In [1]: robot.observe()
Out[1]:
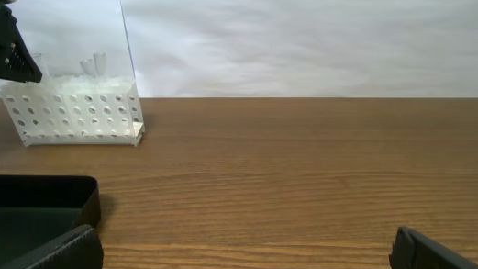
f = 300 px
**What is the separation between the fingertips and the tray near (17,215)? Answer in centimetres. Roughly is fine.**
About 36cm.

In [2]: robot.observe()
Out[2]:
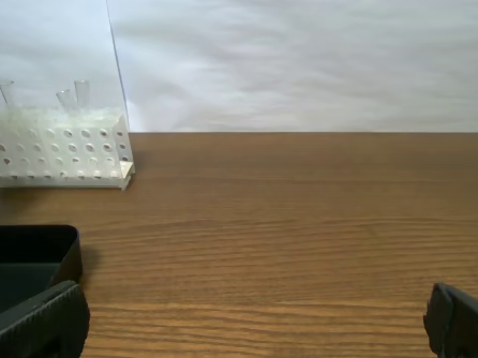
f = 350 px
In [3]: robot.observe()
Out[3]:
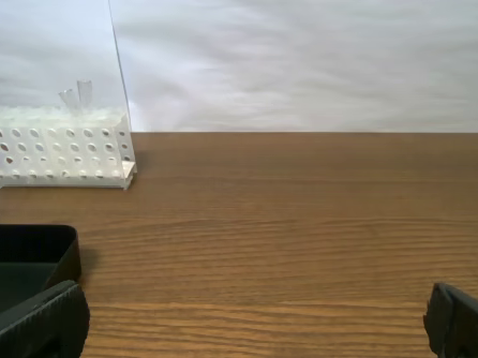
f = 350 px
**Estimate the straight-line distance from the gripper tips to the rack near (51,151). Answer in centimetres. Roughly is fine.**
About 44cm.

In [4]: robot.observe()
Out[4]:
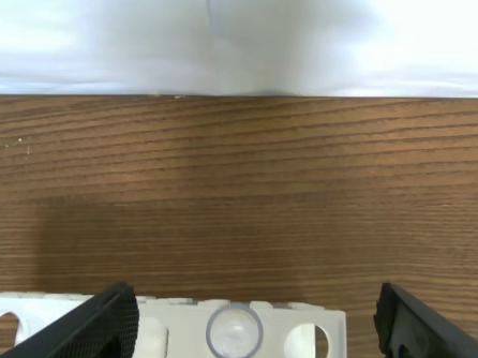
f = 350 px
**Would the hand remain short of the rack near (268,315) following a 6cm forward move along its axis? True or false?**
False.

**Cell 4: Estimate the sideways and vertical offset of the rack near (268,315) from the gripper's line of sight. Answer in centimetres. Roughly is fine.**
Right by 0cm, then down by 3cm.

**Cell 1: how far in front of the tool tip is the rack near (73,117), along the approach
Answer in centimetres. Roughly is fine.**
About 34cm.

